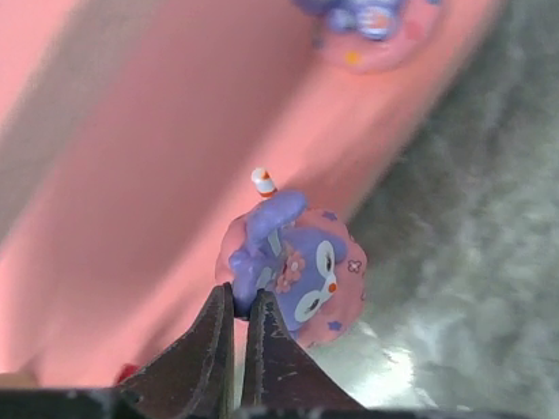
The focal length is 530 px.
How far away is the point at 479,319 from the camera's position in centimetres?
23.5

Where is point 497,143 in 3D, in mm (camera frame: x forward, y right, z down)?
(247, 100, -30)

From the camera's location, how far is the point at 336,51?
0.24 meters

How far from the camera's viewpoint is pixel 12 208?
0.353 ft

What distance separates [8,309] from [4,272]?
2.3 cm

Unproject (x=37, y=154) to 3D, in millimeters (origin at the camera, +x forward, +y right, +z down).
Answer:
(105, -48, -11)

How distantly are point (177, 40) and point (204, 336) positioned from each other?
0.23 metres

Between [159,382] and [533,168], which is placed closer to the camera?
[159,382]

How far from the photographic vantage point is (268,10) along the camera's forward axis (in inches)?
11.00

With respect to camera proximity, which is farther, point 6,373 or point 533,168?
point 6,373

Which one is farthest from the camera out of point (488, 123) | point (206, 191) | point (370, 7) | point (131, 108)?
point (131, 108)

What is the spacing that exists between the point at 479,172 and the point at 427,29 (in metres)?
0.07

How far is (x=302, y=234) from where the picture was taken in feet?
0.58

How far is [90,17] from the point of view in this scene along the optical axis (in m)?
0.10

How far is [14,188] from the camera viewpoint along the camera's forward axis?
105 mm

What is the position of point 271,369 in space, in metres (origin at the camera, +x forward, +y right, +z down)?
(0.088, -0.001, 0.027)

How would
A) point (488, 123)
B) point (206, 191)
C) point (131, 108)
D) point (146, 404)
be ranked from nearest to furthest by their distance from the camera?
1. point (146, 404)
2. point (488, 123)
3. point (206, 191)
4. point (131, 108)

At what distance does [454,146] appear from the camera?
255mm

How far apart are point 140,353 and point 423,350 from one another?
0.14m

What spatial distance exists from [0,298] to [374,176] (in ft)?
0.79

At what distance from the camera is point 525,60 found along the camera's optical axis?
0.819 ft

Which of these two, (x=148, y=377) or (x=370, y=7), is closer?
(x=148, y=377)
